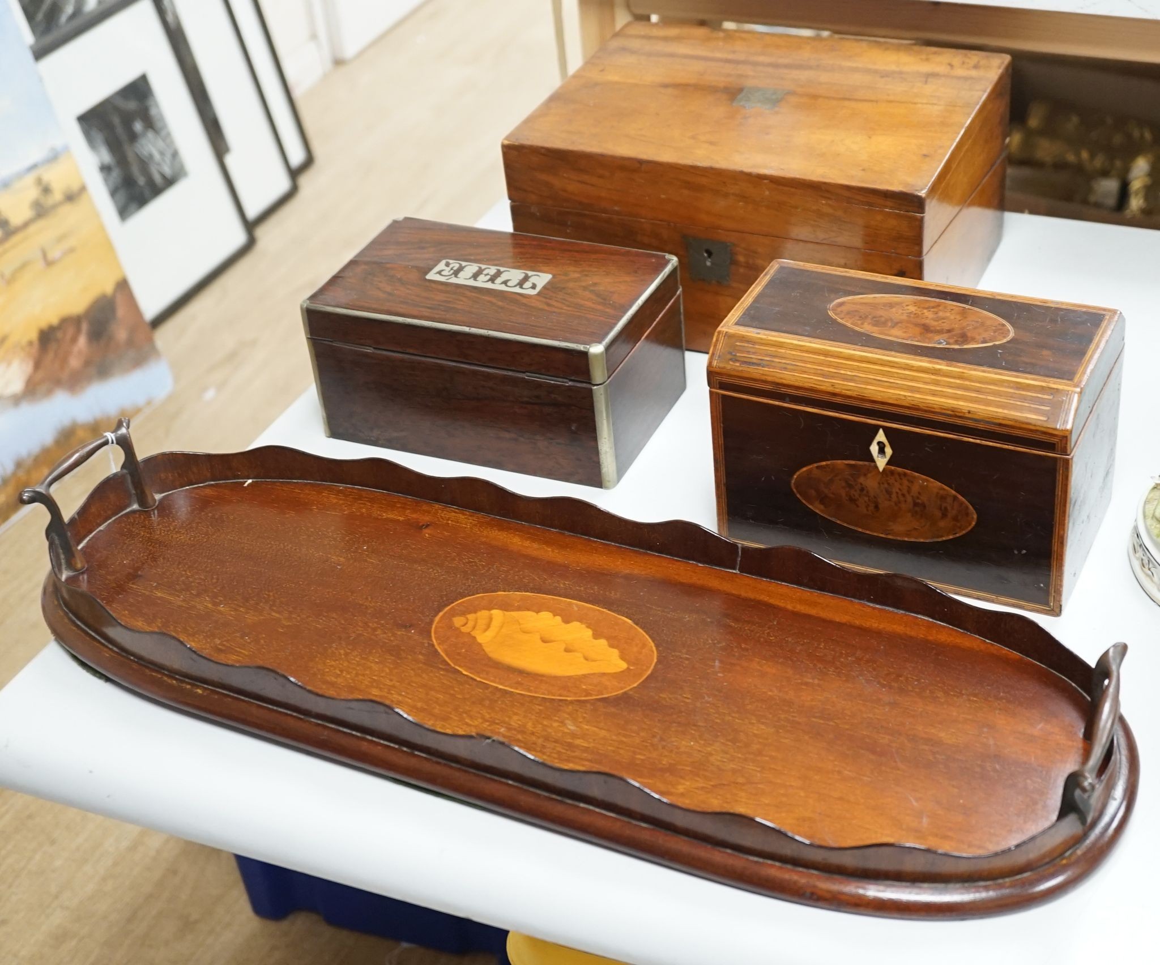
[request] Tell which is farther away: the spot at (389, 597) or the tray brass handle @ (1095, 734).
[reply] The spot at (389, 597)
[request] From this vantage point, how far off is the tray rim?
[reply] Around 1177 millimetres
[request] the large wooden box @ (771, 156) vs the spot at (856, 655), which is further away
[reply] The large wooden box @ (771, 156)
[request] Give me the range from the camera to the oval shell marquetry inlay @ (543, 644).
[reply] Around 1141 millimetres
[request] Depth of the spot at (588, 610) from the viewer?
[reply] Around 1159 millimetres
